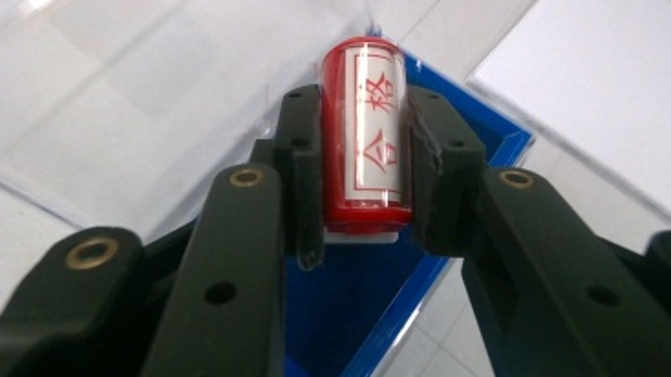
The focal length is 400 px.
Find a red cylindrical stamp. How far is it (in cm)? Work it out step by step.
Location: (366, 147)
Opposite edges: (363, 37), (368, 233)
Size in the image = sqrt((368 - 363)^2 + (233 - 37)^2) = 196 px
Actual size: about 5.1 cm
Distance from the camera = focal length * actual size / size in the image = 400 * 5.1 / 196 = 10.4 cm
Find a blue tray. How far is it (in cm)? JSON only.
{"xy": [355, 299], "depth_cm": 13.9}
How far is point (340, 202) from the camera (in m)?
0.095
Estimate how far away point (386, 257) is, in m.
0.144
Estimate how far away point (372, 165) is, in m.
0.096
